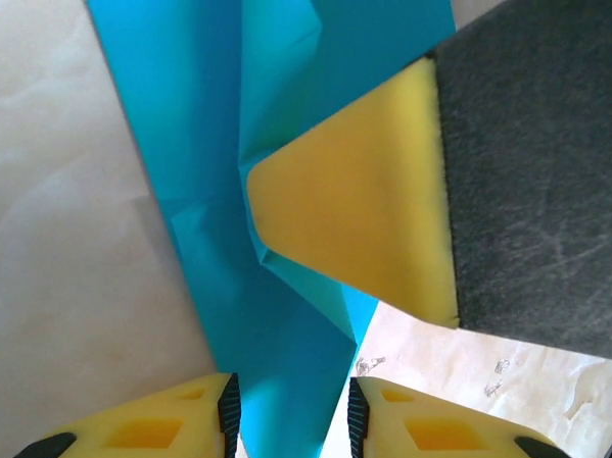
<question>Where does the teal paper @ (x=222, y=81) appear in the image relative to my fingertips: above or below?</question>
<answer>Above.</answer>
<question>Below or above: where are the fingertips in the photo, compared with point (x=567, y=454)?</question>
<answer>Above.</answer>
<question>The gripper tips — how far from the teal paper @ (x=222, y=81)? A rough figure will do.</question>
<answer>0.07 metres.</answer>
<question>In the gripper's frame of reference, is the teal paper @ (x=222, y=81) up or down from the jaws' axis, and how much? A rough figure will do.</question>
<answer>0.07 metres up.</answer>
